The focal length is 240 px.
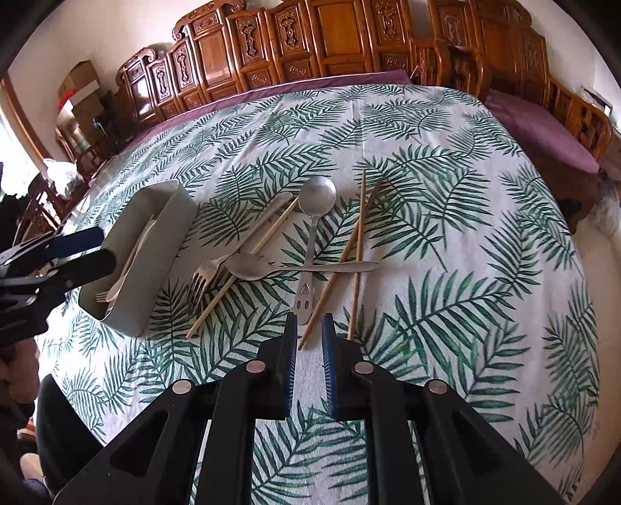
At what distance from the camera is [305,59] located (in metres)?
0.87

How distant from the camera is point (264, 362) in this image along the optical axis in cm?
8.2

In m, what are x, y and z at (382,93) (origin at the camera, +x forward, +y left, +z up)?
(0.422, -0.165, 0.379)

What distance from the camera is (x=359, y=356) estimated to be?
0.299 ft

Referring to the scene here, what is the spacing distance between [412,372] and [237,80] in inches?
57.54

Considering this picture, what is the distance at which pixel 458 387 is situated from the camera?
0.14 meters

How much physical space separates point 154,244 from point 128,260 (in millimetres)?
103

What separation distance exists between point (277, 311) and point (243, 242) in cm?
9.2

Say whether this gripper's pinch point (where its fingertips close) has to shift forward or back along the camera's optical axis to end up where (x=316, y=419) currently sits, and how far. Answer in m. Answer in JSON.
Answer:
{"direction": "forward", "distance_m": 0.021}

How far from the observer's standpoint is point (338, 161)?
30.1cm

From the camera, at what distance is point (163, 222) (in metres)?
0.24

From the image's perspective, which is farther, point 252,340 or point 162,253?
point 162,253

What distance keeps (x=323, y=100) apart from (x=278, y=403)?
1.841ft

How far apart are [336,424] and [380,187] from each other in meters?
0.24

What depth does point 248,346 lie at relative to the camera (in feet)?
0.63

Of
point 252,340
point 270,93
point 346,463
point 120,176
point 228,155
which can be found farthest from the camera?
point 270,93

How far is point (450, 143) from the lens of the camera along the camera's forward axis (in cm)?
28.7

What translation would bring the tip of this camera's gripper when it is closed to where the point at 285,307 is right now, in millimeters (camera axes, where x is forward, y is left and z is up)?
(77, 22, -3)

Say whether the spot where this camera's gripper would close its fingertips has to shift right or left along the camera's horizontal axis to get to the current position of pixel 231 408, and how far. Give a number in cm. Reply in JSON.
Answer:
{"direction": "left", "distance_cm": 2.3}

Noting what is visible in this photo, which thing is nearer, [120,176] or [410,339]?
[410,339]

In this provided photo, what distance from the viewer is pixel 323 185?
25.8 centimetres

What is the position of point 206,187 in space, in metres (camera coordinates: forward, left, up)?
(0.339, 0.161, 0.118)

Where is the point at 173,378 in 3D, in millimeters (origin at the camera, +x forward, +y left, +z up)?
(186, 133, -114)

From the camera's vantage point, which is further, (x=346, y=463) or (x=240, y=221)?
(x=240, y=221)

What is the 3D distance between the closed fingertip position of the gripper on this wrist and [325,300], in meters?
0.07

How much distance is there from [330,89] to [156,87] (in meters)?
1.47

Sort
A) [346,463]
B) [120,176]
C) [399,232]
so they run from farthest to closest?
[120,176], [399,232], [346,463]
